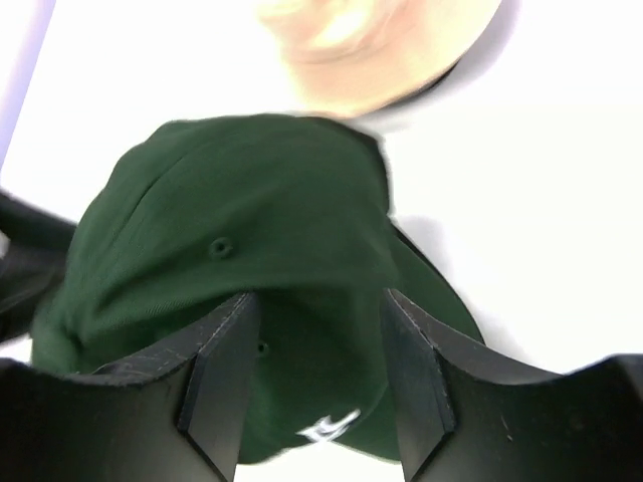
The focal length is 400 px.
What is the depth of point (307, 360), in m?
0.153
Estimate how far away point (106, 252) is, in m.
0.156
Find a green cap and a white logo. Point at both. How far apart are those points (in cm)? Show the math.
Green cap: at (266, 205), depth: about 15.0 cm
White logo: at (325, 431), depth: about 16.2 cm
Difference across the image: about 9.5 cm
Depth difference = 16.2 - 15.0 = 1.2 cm
Total distance = sqrt(difference across the image^2 + depth difference^2) = sqrt(9.5^2 + 1.2^2) = 9.6 cm
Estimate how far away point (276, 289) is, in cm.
14.1
